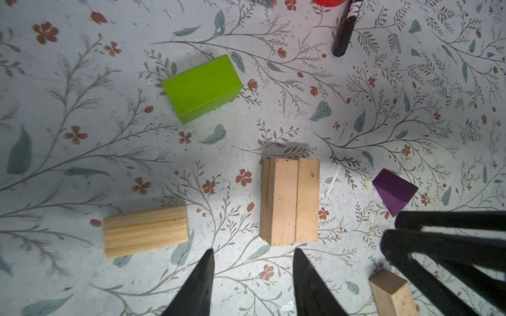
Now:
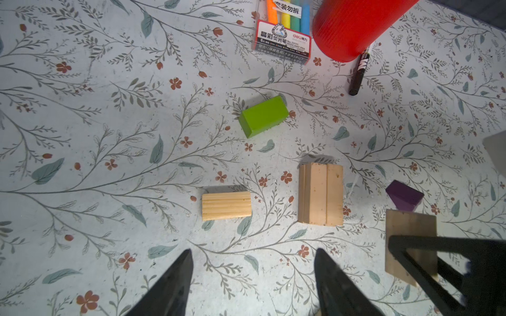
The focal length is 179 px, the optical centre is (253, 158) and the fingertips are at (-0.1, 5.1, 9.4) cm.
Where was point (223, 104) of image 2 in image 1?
[139, 70]
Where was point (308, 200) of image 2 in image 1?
[271, 212]
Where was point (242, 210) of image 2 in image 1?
[172, 236]
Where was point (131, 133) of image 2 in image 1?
out of view
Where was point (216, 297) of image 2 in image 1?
out of view
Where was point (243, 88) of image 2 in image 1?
[173, 43]
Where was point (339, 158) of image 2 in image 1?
[317, 145]
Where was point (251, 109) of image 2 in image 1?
[178, 78]
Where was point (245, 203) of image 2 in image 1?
[177, 225]
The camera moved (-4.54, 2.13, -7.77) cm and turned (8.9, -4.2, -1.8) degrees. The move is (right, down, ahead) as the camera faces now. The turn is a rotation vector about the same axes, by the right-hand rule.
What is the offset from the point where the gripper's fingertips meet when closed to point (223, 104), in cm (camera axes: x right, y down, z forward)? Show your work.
In image 1: (139, 70)
Lens distortion: small
Without the rotation = (139, 70) rotated by (-8.9, 4.2, 1.8) degrees = (165, 102)
Parallax in x = 165 - 223 = -58 px
Pixels from centre = 165 - 253 = -88 px
Depth = (focal length · move right - pixels from centre · move ahead) / parallax = (179 · (-4.54) - (-88) · (-7.77)) / (-58) = (-812.66 - 683.76) / (-58) = -1496.42 / (-58) = 25.8 cm
Right of the camera ≈ -4.4 cm
Down from the camera ≈ -7.3 cm
Offset = (right, down, depth) - fingertips = (-4.4, -7.3, 25.8) - (-0.1, 5.1, 9.4) = (-4.3, -12.4, 16.4) cm
If I closed now, would that point be between the fingertips? no
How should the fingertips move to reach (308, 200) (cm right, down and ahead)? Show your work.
In image 1: (271, 212)
Lens distortion: small
Without the rotation = (271, 212) rotated by (-8.9, 4.2, 1.8) degrees = (284, 246)
Parallax in y = 246 - 200 = 46 px
Pixels from centre = 246 - 158 = 88 px
Depth = (focal length · move down - pixels from centre · move ahead) / parallax = (179 · 2.13 - 88 · (-7.77)) / 46 = (381.27 - (-683.76)) / 46 = 1065.03 / 46 = 23.2 cm
Right of the camera ≈ 7.2 cm
Down from the camera ≈ 5.1 cm
Offset = (right, down, depth) - fingertips = (7.2, 5.1, 23.2) - (-0.1, 5.1, 9.4) = (7.3, 0.0, 13.8) cm
If I closed now, would that point be between the fingertips? no
